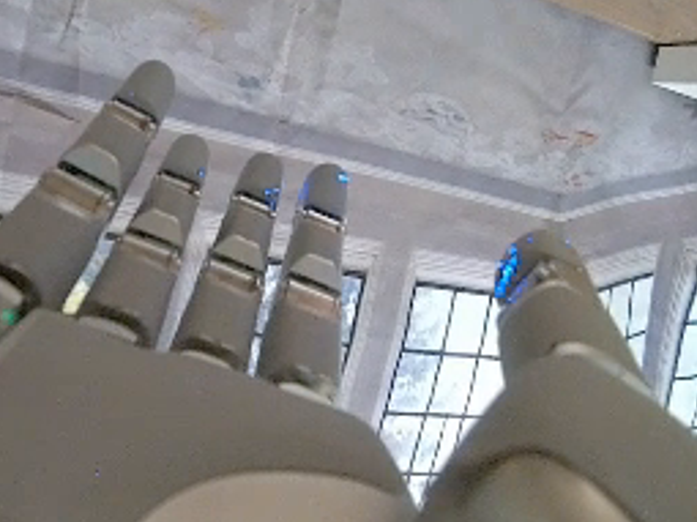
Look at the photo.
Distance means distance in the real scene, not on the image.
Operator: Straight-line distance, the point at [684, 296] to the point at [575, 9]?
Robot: 46.7 centimeters
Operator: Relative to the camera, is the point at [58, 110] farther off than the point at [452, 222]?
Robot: nope
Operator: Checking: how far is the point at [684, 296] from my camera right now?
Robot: 99.8 centimeters
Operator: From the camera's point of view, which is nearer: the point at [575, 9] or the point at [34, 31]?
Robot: the point at [34, 31]
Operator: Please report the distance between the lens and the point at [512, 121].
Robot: 71.1 centimeters
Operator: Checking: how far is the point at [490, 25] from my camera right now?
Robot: 66.6 centimeters
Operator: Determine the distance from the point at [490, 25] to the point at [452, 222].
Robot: 19.8 centimeters
